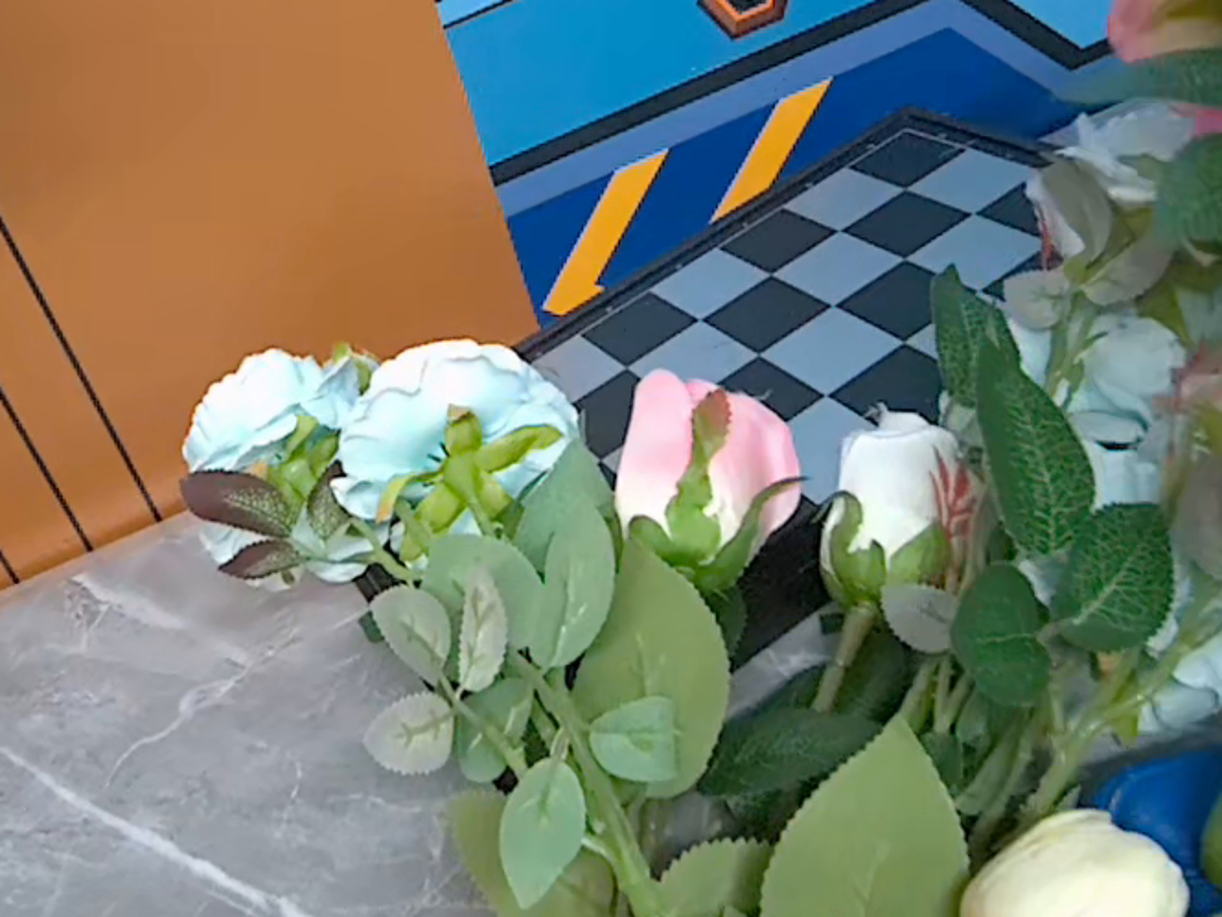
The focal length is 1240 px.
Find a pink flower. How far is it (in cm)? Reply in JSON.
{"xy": [755, 450], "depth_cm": 35.8}
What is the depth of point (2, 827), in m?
0.438
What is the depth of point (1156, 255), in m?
0.249
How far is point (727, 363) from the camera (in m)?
0.454
